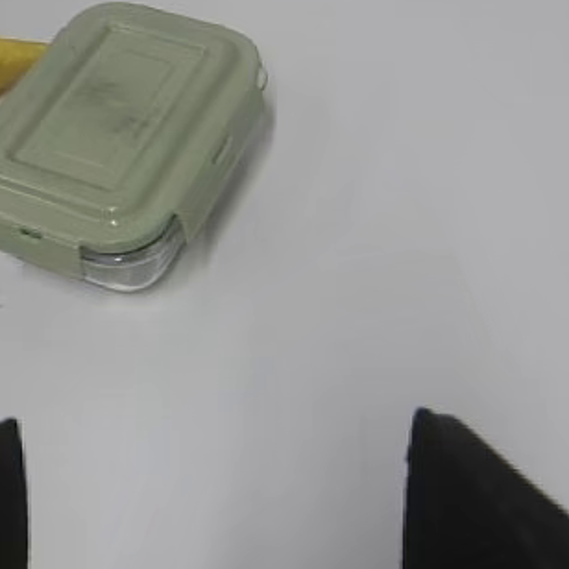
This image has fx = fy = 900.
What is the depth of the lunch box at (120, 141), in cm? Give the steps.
Physical size ≈ 10.6 cm
Endpoints: (18, 83), (218, 198)
Size in pixels = √((218 - 18)² + (198 - 83)²) = 231 px
Depth = focal length · physical size / size in pixels = 900 · 10.6 / 231 = 41.3 cm
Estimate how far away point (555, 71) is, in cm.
49.7
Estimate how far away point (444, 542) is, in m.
0.102
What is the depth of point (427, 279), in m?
0.424
